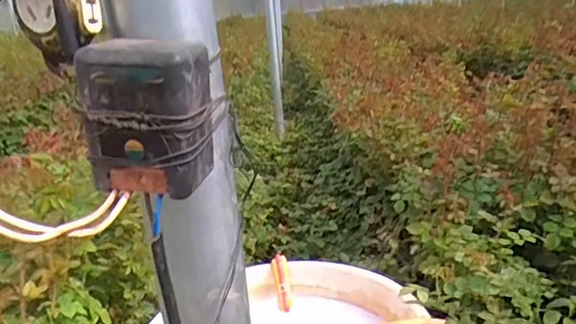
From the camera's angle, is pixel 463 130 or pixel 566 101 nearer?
pixel 566 101

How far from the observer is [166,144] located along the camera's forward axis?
0.299 m

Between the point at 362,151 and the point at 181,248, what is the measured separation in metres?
2.251

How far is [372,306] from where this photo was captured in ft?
5.316

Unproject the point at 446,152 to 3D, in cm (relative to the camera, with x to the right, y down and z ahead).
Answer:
(62.1, -3.8, 199.3)

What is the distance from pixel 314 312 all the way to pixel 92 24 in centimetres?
141.2

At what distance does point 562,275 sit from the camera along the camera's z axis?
1702 mm

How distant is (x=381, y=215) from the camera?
2.643 meters

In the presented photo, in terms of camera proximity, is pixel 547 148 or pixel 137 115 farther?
pixel 547 148

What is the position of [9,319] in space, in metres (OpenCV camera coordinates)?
(-0.615, 0.347, 1.128)

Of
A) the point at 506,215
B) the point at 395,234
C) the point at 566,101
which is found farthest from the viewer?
the point at 395,234

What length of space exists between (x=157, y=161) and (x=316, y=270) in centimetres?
146.7

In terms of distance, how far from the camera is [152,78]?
0.945ft

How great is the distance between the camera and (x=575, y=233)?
5.080 ft

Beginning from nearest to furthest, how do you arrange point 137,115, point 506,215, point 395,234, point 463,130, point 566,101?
point 137,115 → point 506,215 → point 566,101 → point 395,234 → point 463,130

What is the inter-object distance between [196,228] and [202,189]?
1.20 inches

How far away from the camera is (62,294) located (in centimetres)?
136.7

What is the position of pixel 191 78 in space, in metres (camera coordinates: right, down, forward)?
(-0.057, -0.049, 0.299)

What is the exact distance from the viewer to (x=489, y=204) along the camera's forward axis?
167.7 centimetres

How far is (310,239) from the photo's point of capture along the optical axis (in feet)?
9.023

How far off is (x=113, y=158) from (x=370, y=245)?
234.1 cm

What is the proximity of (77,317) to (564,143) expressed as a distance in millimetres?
1512

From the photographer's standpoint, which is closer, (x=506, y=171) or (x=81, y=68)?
(x=81, y=68)
